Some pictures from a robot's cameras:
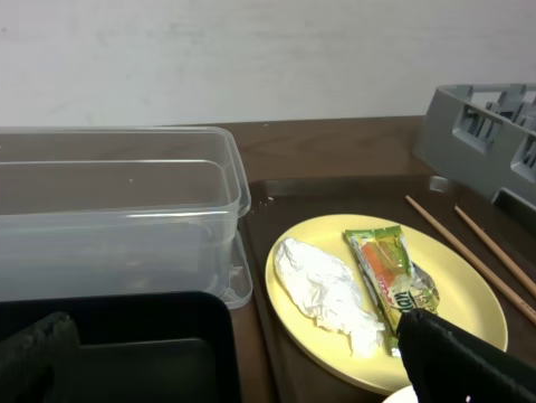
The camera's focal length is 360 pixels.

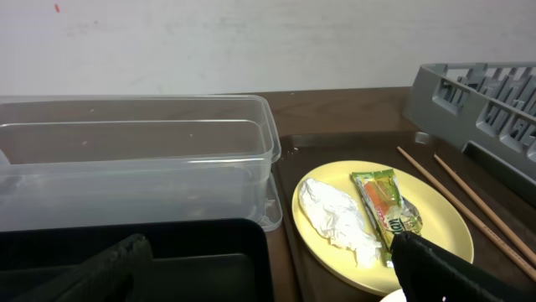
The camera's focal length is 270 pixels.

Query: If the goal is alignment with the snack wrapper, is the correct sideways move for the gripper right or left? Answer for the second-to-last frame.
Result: right
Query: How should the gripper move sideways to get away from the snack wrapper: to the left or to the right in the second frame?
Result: left
